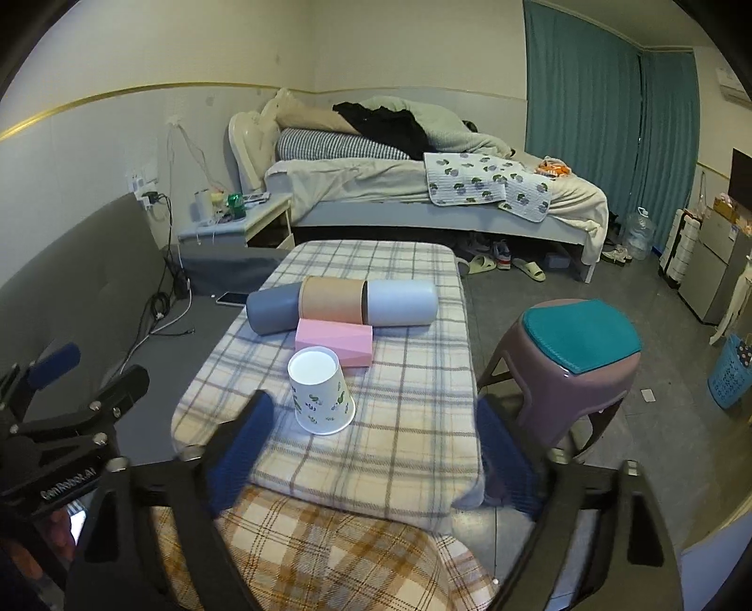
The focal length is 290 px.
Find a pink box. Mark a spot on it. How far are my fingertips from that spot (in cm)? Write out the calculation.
Where the fingertips would meet: pixel (378, 395), depth ≈ 12.9 cm
Pink box: pixel (348, 340), depth ≈ 35.8 cm
Forward = object depth − fingertip depth = 35.8 − 12.9 = 22.9 cm
Right of the fingertips ≈ -3.5 cm
Down from the fingertips ≈ -0.6 cm
Straight-line distance = √(forward² + right² + down²) = √(22.9² + (-3.5)² + (-0.6)²) = 23.2 cm
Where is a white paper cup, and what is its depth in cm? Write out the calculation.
Location: (325, 406)
Edge pixels: (293, 396), (346, 385)
Apparent size = √((346 − 293)² + (396 − 385)²) = 54 px
Actual size ≈ 5.6 cm
Distance = focal length × actual size / apparent size = 290 × 5.6 / 54 = 30.1 cm
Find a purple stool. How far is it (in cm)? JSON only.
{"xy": [557, 395], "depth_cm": 42.9}
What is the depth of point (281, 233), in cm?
147.0
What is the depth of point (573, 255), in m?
1.570
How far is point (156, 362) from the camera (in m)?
0.654
